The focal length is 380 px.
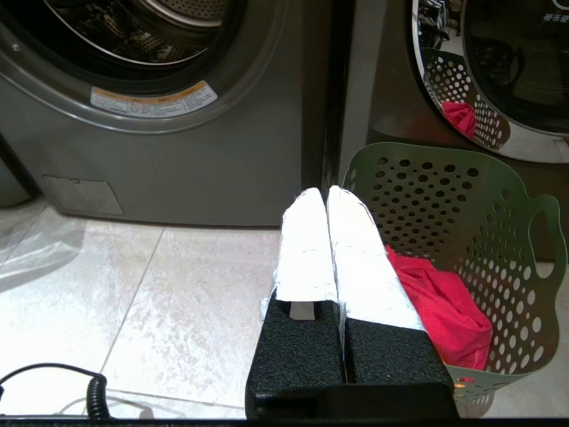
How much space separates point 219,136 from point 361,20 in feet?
1.057

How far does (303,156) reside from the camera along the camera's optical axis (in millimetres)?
756

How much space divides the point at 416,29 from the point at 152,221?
0.695 m

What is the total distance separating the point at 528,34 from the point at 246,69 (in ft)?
1.367

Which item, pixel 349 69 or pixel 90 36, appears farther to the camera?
pixel 90 36

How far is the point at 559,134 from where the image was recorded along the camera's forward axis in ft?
1.897

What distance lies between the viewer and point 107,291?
0.831 metres

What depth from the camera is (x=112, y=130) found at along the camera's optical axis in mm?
733

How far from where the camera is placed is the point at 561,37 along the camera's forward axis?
50.1 cm

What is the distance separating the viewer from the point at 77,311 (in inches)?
31.58

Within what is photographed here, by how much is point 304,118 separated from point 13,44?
1.672 ft

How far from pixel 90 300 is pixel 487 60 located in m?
0.852

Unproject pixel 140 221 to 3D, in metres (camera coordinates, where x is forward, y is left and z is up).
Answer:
(0.953, 0.352, -0.018)

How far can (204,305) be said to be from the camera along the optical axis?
0.803m

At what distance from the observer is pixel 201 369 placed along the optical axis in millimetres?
718

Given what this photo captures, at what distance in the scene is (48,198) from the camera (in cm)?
91.7

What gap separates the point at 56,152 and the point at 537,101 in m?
0.882

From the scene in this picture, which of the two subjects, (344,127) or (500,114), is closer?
(500,114)

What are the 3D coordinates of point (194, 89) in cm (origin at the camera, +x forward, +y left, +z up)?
(69.3, 16.1, 22.2)

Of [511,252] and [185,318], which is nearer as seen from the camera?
[511,252]

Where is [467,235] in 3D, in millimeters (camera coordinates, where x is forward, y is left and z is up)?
(726, -351, -42)
